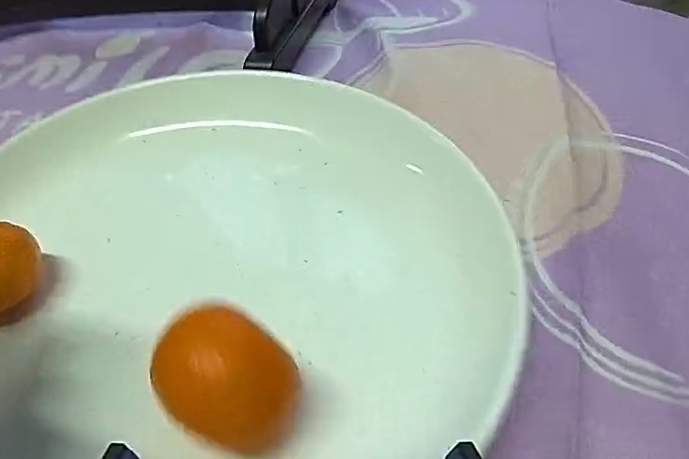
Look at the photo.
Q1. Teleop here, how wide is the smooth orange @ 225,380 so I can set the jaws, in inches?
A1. Approximately 1.8in.

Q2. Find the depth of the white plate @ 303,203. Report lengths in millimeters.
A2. Approximately 246mm.

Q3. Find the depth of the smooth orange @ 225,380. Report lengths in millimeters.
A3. Approximately 155mm.

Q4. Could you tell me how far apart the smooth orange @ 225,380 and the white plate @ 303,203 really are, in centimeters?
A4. Approximately 11.4cm.

